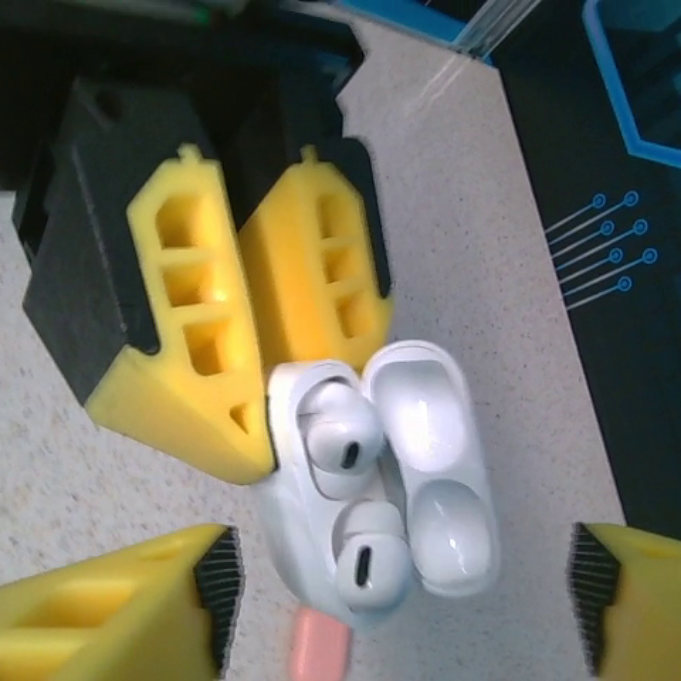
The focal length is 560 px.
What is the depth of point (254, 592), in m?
0.41
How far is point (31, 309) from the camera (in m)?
0.12
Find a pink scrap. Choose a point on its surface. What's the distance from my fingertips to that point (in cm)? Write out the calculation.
Where the fingertips would meet: pixel (404, 552), depth: about 9.3 cm
Pink scrap: pixel (321, 646), depth: about 40.0 cm
Forward = object depth - fingertip depth = 40.0 - 9.3 = 30.7 cm
Right of the fingertips: about -5.6 cm
Down from the fingertips: about 18.3 cm
Distance = sqrt(forward^2 + right^2 + down^2) = sqrt(30.7^2 + (-5.6)^2 + 18.3^2) = 36.2 cm
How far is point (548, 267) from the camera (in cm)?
72.7
